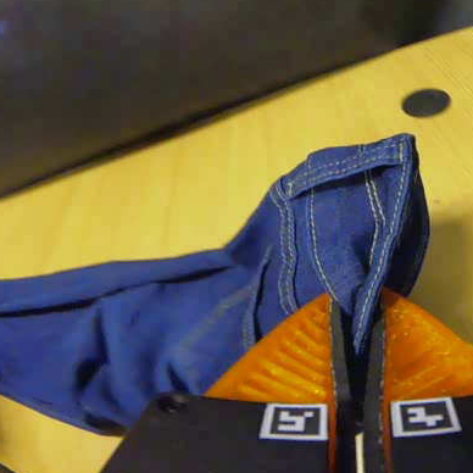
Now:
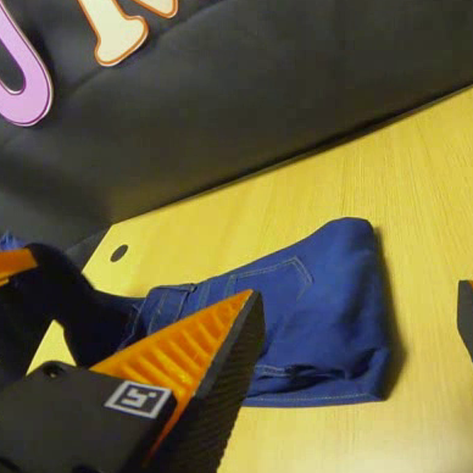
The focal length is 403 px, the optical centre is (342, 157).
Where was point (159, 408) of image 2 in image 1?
on the gripper
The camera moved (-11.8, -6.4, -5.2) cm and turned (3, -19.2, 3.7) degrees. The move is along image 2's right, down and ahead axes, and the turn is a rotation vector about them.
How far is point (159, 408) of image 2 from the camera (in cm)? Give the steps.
In image 1: it moves with the camera, so can't triangulate
Depth by eye ≈ 6.2 cm
